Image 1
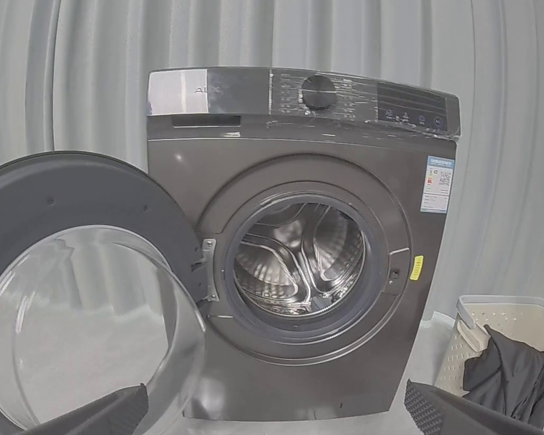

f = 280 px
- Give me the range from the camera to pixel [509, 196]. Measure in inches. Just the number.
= 39.5
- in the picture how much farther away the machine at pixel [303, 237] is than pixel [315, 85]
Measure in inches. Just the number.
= 6.1
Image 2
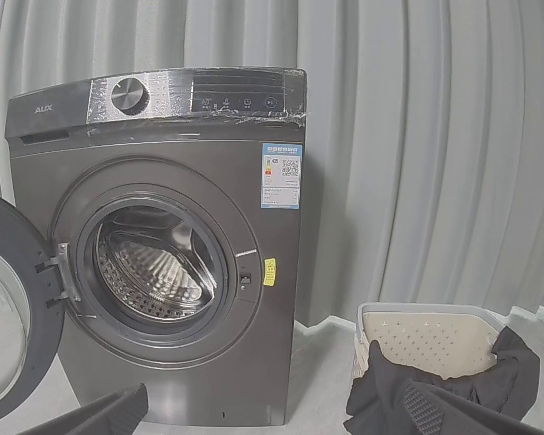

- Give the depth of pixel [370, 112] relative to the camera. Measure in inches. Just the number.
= 37.4
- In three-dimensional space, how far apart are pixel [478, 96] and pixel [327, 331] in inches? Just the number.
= 44.9
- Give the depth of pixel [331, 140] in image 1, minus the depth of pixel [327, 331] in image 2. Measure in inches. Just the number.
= -24.3
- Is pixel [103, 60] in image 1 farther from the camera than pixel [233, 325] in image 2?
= yes
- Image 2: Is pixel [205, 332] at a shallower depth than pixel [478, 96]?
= yes
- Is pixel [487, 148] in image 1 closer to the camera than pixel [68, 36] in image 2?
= no
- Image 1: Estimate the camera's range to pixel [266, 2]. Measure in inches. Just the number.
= 34.5
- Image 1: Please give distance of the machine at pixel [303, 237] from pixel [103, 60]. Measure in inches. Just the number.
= 38.8
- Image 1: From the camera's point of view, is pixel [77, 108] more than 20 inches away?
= yes
